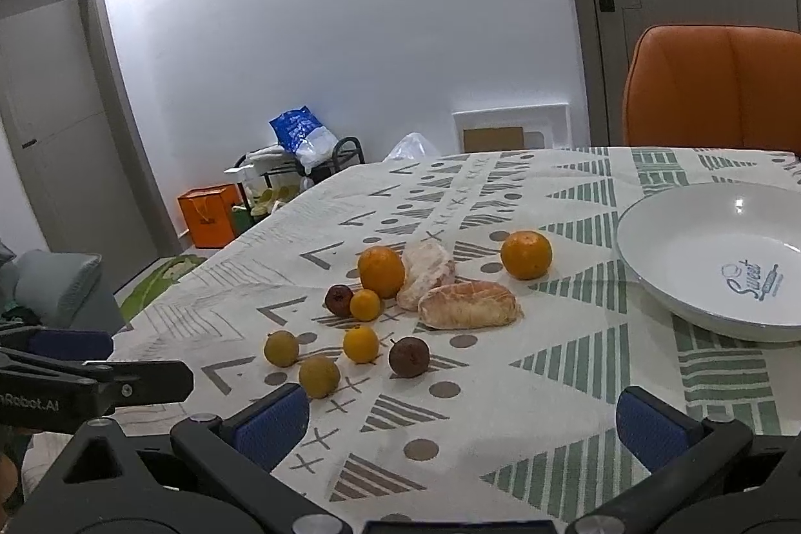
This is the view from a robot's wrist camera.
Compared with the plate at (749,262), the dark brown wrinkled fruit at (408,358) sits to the left in the photo.
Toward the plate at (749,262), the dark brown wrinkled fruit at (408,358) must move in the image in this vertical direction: up.
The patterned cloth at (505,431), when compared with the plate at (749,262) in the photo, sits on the left.
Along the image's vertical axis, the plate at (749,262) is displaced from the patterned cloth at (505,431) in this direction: up.
